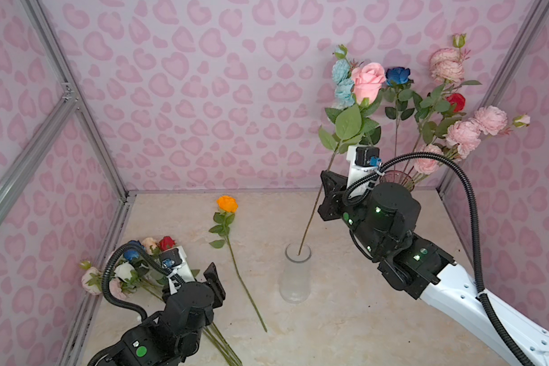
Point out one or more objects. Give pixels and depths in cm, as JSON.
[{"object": "pink rose spray stem", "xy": [447, 65], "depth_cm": 83.2}, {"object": "red rose stem", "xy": [457, 102], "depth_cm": 90.7}]
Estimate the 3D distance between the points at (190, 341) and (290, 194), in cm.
77.6
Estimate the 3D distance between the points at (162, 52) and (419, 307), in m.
0.99
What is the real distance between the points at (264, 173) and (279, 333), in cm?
57.0
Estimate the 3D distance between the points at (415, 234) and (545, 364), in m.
0.23
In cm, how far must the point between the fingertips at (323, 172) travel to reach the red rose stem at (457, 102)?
51.3
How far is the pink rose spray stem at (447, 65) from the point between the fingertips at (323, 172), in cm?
46.7
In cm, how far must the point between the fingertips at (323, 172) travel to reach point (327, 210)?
11.1
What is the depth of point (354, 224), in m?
0.58
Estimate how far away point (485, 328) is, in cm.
45.4
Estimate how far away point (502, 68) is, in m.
0.92
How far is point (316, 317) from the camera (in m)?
0.93
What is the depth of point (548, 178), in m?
0.83
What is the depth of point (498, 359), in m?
0.85
